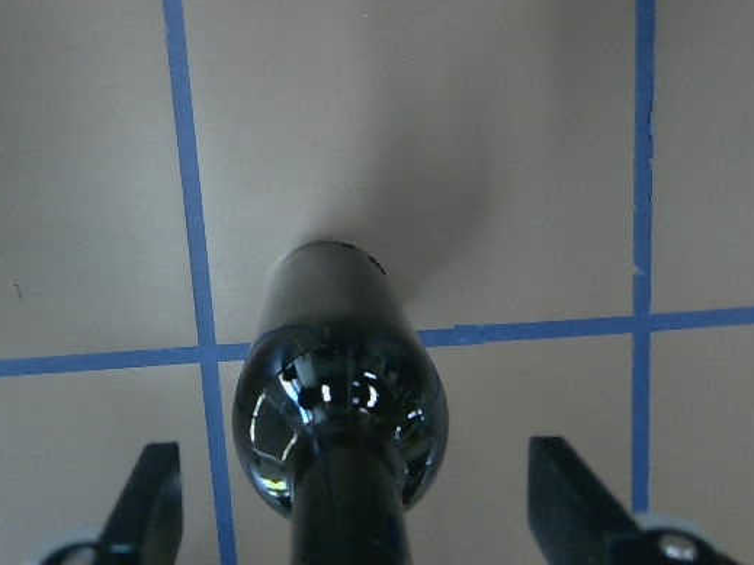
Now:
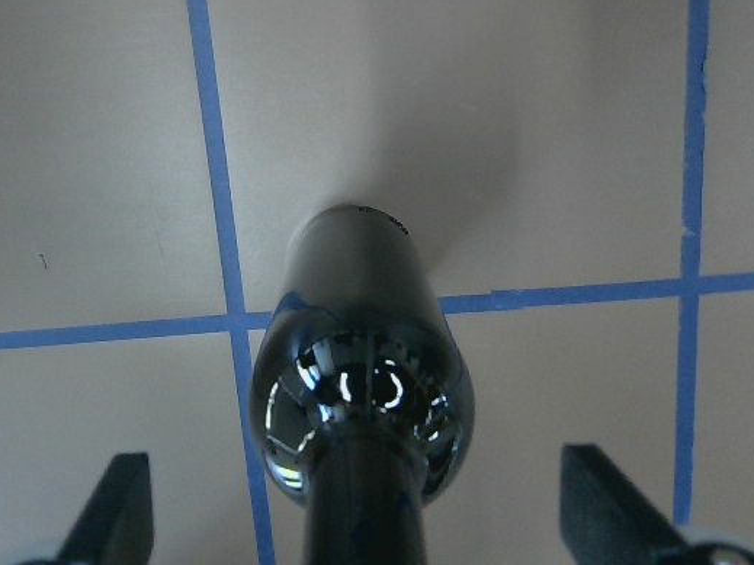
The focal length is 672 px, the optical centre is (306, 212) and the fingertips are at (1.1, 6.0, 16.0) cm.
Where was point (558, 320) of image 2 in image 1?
[519, 355]
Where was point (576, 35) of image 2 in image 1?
[535, 84]
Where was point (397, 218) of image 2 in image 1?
[370, 254]
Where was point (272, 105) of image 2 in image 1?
[247, 143]
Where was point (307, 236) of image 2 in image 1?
[282, 268]
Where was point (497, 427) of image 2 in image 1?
[464, 458]
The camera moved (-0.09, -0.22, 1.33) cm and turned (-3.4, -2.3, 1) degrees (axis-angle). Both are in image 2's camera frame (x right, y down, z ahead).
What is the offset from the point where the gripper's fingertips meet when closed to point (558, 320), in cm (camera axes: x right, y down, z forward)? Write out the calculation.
Match in image 1: (519, 355)
Lens distortion: small
Without the rotation = (519, 355) rotated by (3.4, 2.3, -1) degrees = (549, 311)
Parallax in x = 549 - 558 = -9 px, too small to triangulate
Depth ≈ 35.9 cm
Right of the camera = (x - centre x) × depth / focal length = (558 - 306) × 35.9 / 672 = 13.5 cm
Down from the camera = (y - centre y) × depth / focal length = (320 - 212) × 35.9 / 672 = 5.8 cm
Offset = (right, down, depth) - fingertips = (13.5, 5.8, 35.9) - (1.1, 6.0, 16.0) = (12.4, -0.2, 19.9) cm
Is that point where the fingertips would close? no
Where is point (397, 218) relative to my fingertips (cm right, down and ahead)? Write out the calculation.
Match in image 1: (370, 254)
Lens distortion: small
Without the rotation = (370, 254) rotated by (3.4, 2.3, -1) degrees = (398, 213)
Parallax in y = 213 - 218 = -5 px, too small to triangulate
Depth ≈ 35.1 cm
Right of the camera = (x - centre x) × depth / focal length = (397 - 306) × 35.1 / 672 = 4.8 cm
Down from the camera = (y - centre y) × depth / focal length = (218 - 212) × 35.1 / 672 = 0.3 cm
Offset = (right, down, depth) - fingertips = (4.8, 0.3, 35.1) - (1.1, 6.0, 16.0) = (3.7, -5.7, 19.1) cm
Is that point where the fingertips would close? no
